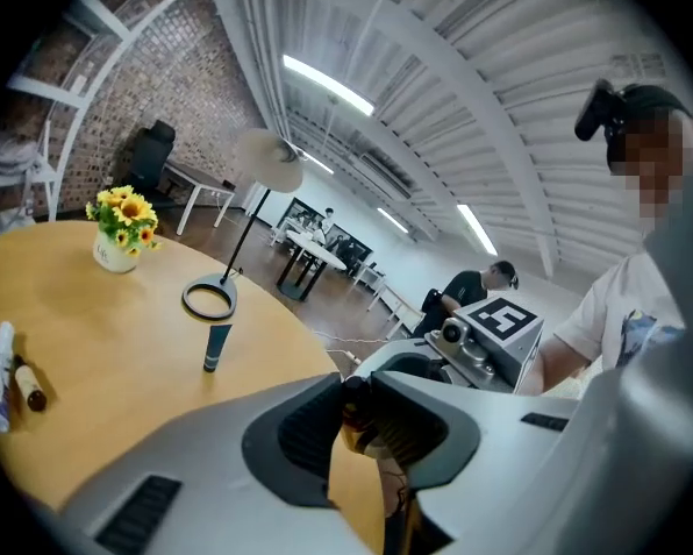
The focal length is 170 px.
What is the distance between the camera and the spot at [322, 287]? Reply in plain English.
Measured from the camera, the spot at [322, 287] is 12 ft away.
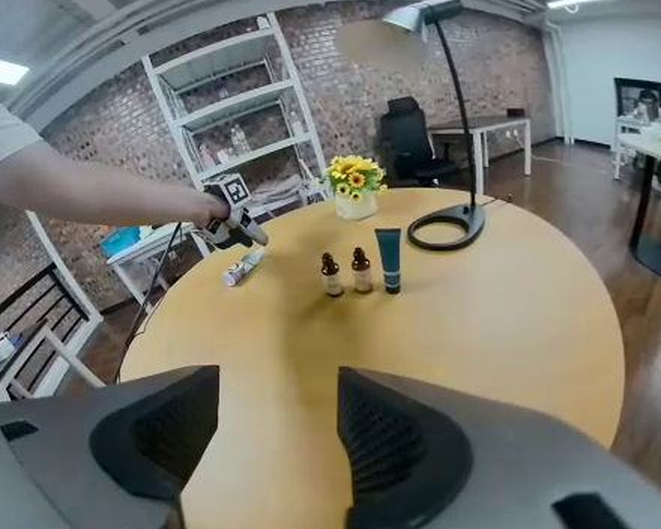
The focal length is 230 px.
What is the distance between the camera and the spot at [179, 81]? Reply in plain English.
Measured from the camera, the spot at [179, 81] is 4 ft away.
